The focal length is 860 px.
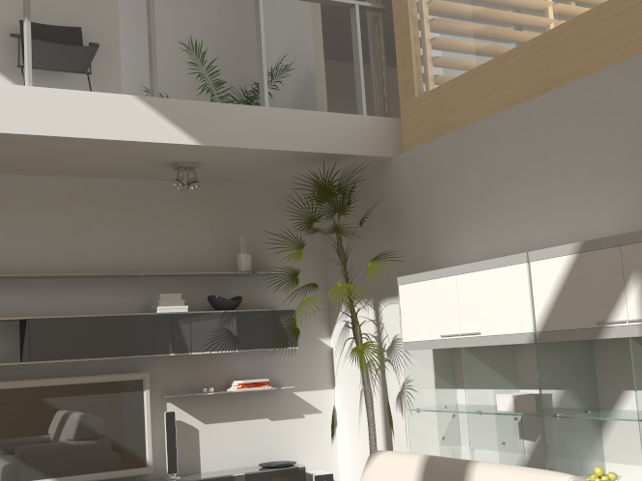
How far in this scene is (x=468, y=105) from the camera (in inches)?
226

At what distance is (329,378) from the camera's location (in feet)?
23.2

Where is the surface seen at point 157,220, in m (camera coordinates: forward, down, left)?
(6.54, -0.15, 1.25)

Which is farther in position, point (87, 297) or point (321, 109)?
point (321, 109)

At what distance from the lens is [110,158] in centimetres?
580

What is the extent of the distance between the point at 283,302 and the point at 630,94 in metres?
3.03

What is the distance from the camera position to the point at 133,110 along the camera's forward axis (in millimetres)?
5414

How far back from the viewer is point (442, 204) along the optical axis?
5.82m

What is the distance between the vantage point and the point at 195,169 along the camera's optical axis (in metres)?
6.30

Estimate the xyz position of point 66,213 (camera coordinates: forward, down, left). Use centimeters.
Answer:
(620, -19, 187)

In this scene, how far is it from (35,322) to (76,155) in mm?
1152

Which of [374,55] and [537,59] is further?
[374,55]

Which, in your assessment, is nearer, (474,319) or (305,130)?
(474,319)

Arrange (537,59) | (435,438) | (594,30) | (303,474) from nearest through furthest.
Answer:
(594,30)
(537,59)
(435,438)
(303,474)

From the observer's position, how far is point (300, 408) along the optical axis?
689cm

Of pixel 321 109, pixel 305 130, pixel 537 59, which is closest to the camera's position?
pixel 537 59

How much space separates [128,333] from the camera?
5993mm

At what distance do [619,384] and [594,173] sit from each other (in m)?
1.13

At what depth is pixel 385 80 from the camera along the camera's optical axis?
6.66 meters

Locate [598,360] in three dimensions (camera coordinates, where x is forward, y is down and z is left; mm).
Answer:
(4625, 643, -1479)

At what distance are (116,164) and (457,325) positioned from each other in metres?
2.63

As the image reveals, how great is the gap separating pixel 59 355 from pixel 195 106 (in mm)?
1918

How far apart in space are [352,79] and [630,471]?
341 inches
